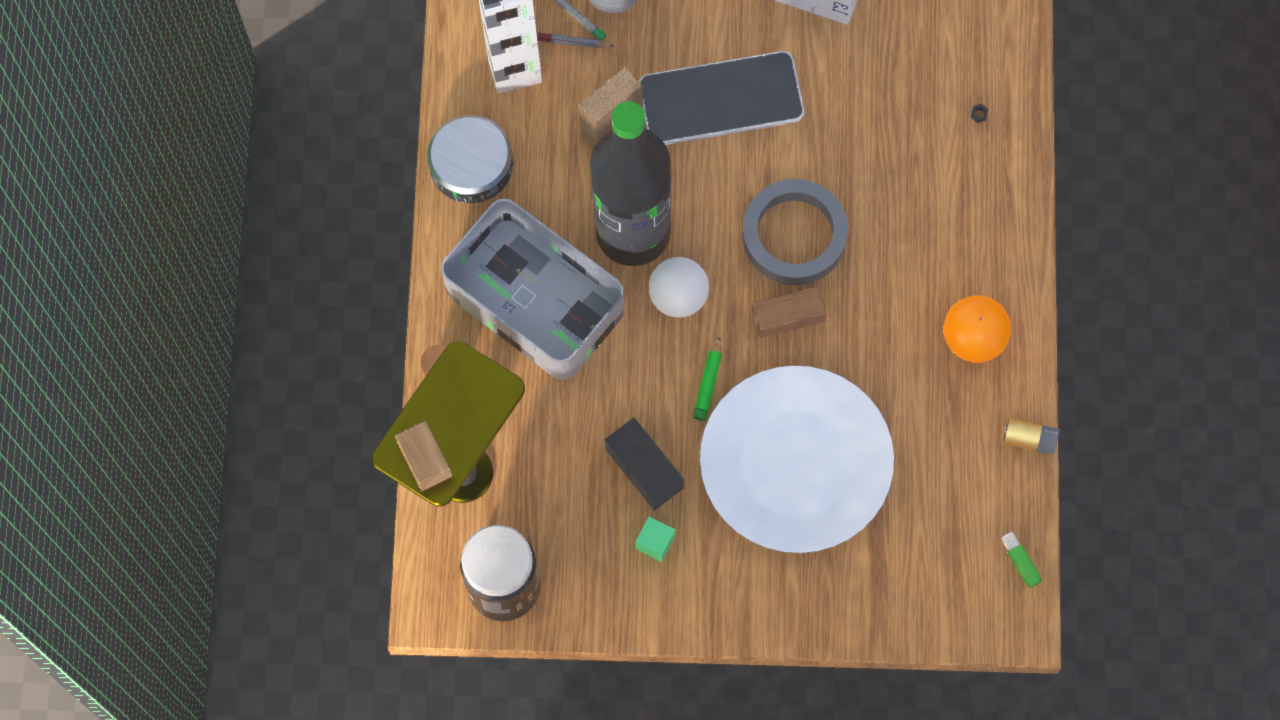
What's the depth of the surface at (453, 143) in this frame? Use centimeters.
about 279 centimeters
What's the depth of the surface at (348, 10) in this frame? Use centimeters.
about 388 centimeters
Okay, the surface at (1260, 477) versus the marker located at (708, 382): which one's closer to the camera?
the marker located at (708, 382)
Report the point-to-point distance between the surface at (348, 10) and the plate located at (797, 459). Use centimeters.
about 142 centimeters
